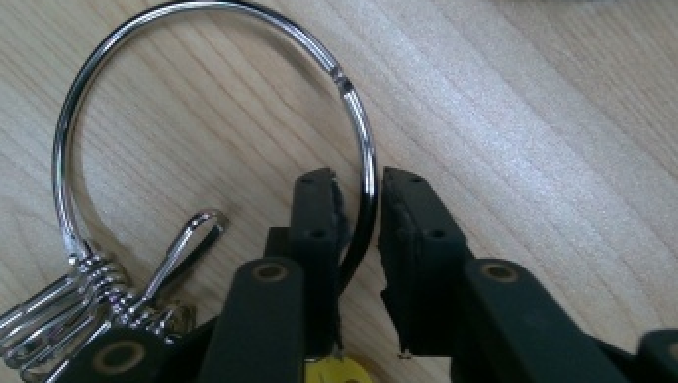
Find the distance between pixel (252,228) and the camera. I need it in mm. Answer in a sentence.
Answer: Pixel (252,228) sits about 117 mm away.
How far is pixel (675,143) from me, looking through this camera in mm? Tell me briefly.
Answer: Roughly 116 mm.
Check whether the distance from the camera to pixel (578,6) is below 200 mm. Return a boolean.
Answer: True
